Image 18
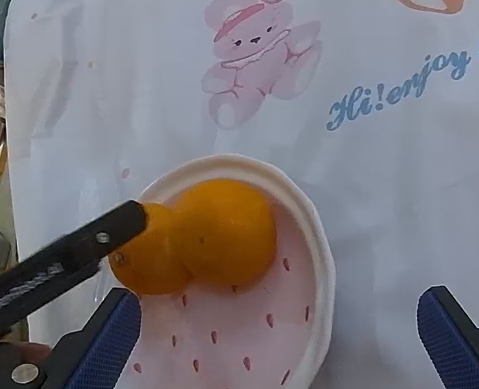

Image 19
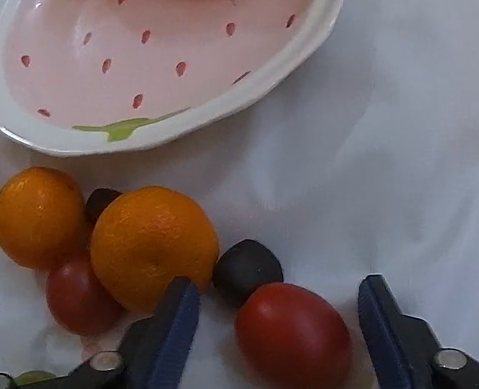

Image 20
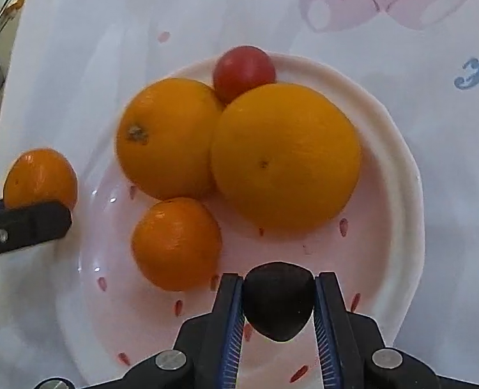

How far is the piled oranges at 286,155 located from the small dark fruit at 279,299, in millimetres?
57

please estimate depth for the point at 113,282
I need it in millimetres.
216

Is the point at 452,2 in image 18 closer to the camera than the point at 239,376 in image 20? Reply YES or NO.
NO

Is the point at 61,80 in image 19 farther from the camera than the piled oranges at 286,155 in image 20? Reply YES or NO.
YES

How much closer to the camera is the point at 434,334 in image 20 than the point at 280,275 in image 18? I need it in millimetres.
102

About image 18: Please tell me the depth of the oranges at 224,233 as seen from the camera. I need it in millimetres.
211

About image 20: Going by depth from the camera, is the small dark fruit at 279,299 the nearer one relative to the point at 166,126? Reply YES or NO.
YES

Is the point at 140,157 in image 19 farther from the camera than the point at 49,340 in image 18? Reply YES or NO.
NO

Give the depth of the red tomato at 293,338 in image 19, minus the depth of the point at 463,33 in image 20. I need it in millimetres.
-59

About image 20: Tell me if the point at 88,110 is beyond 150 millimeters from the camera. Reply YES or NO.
YES

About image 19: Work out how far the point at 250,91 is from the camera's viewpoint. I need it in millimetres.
134

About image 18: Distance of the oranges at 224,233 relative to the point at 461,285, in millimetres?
124

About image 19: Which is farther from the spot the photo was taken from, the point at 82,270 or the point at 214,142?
point at 214,142

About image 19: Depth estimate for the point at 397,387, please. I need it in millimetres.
72

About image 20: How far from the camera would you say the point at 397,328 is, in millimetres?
128

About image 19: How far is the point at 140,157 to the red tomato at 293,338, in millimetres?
96

